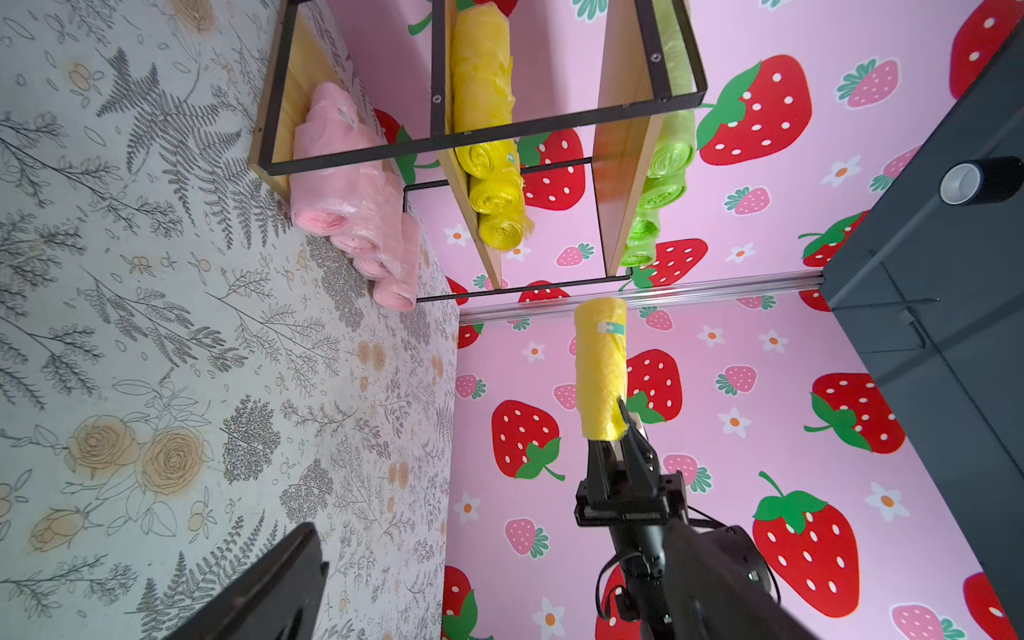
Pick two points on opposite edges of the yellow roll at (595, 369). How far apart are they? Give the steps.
Real size ≈ 4.6 cm
Edges: (577, 369), (626, 369)
Size in pixels = 626 - 577 = 49 px
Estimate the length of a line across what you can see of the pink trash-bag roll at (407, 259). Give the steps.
Real size ≈ 12.8 cm
Edges: (389, 308), (420, 229)
Size in pixels = √((420 - 389)² + (308 - 229)²) = 85 px
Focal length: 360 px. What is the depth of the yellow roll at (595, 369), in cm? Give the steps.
Depth = focal length × real size / size in pixels = 360 × 4.6 / 49 = 33.8 cm
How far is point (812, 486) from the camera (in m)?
0.70
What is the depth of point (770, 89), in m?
0.56
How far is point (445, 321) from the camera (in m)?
0.81
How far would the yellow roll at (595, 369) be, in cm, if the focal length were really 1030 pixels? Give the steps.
Depth = focal length × real size / size in pixels = 1030 × 4.6 / 49 = 96.7 cm
